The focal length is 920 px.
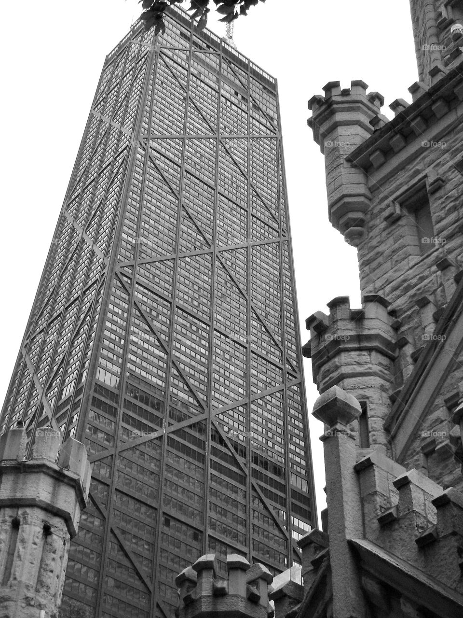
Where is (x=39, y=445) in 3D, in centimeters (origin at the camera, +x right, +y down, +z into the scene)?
(-278, 199, 1339)

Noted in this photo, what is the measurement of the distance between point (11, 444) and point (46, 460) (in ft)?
2.38

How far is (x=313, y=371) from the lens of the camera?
11.0 metres

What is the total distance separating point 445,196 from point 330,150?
125 inches

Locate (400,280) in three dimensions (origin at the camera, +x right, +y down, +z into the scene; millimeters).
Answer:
(2269, -380, 12414)

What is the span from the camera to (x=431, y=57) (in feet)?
60.1

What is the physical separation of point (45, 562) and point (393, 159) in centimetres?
803

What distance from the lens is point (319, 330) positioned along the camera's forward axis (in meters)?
11.2

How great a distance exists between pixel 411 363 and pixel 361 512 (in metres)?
2.78

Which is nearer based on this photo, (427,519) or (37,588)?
(427,519)

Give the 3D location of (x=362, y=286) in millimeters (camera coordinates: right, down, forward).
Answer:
(1871, -326, 13133)

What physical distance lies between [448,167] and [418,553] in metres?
7.21

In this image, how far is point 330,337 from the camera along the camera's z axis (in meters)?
11.0

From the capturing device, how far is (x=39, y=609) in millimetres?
11828

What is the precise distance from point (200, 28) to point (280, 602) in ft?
20.5

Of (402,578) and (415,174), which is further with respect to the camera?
(415,174)

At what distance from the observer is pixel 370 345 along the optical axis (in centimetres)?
1090

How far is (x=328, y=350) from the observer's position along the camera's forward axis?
1093 centimetres

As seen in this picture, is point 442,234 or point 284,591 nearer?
point 284,591

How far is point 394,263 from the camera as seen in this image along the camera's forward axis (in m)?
12.8

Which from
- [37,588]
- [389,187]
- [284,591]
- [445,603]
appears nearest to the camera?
[445,603]

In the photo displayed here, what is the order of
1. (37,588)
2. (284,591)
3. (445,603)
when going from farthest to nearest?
(37,588) → (284,591) → (445,603)

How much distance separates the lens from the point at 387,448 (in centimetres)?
984
